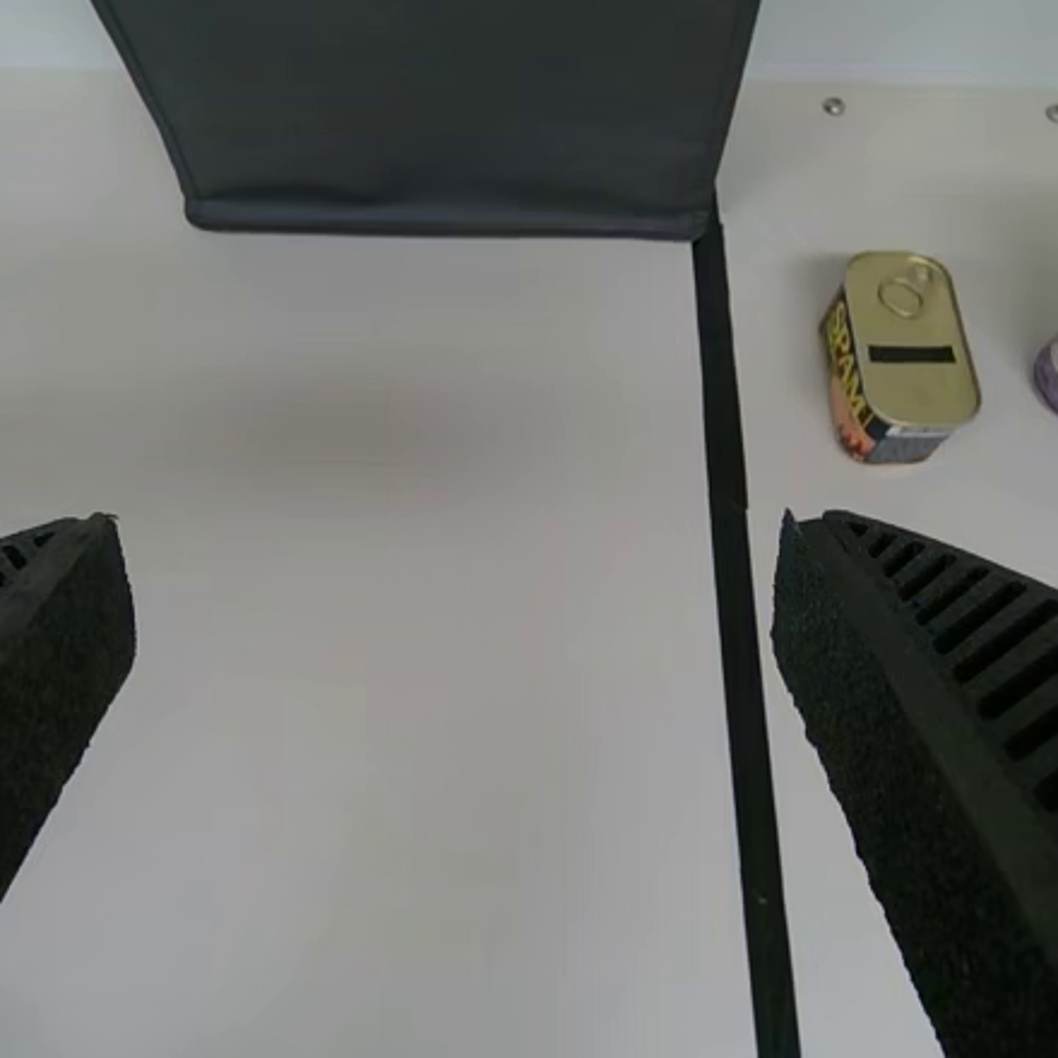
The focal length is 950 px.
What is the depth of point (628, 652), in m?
0.438
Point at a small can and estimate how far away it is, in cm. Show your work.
Location: (900, 366)
Endpoints: (876, 253), (917, 461)
Apparent size = √((917 - 876)² + (461 - 253)²) = 212 px
Real size ≈ 11.0 cm
Depth = focal length × real size / apparent size = 950 × 11.0 / 212 = 49.3 cm
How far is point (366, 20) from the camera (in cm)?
41.8
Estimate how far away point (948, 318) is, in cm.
47.1
